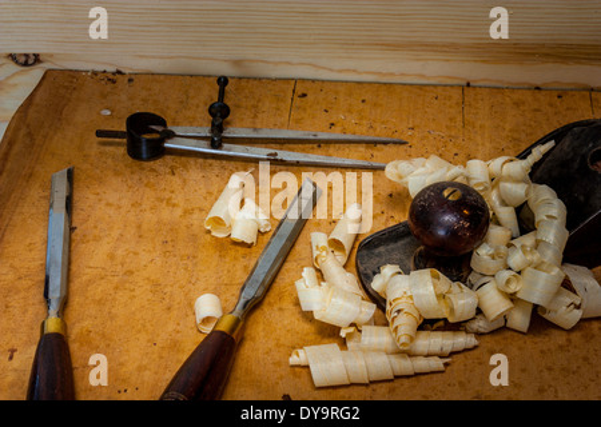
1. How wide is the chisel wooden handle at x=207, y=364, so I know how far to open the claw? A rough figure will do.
~1 inch.
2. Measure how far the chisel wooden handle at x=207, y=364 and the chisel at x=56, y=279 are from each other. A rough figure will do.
~5 inches.
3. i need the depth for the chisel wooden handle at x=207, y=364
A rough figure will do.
~23 inches.
